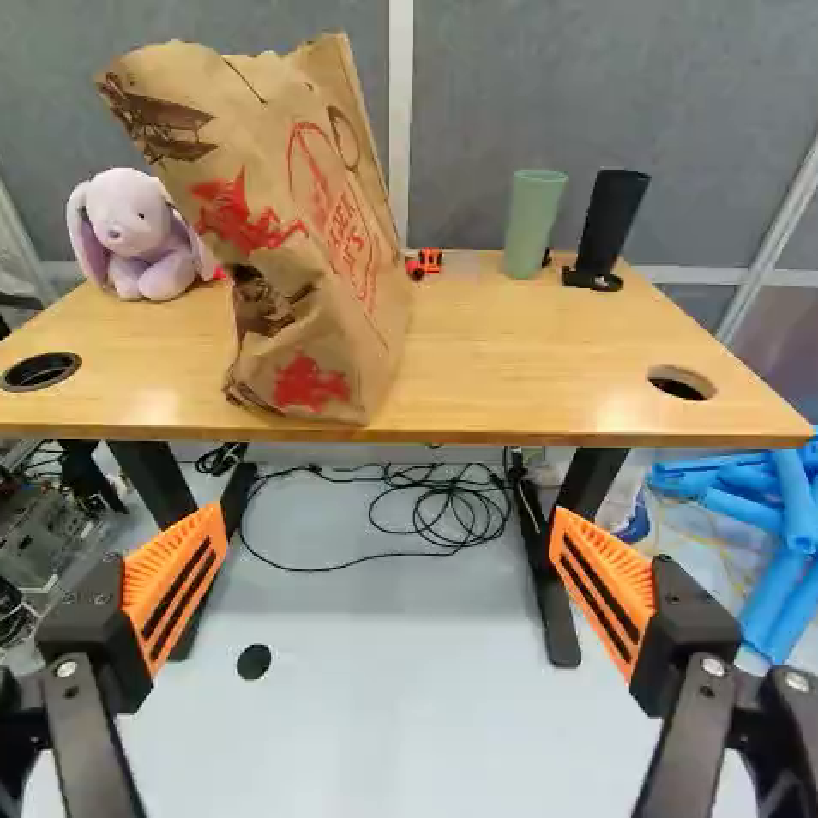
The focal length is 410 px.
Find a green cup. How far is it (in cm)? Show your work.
Position in the image: (532, 223)
Opposite edges: (507, 220), (553, 227)
Size in pixels = sqrt((553 - 507)^2 + (227 - 220)^2) = 47 px
True size ≈ 8.1 cm
Depth = focal length * true size / size in pixels = 410 * 8.1 / 47 = 70.7 cm
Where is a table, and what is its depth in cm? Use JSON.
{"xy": [515, 398], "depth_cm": 49.8}
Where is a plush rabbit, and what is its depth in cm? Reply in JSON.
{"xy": [134, 237], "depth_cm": 62.3}
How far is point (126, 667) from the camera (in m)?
0.112
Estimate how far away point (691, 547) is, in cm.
116.1
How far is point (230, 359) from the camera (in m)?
0.554
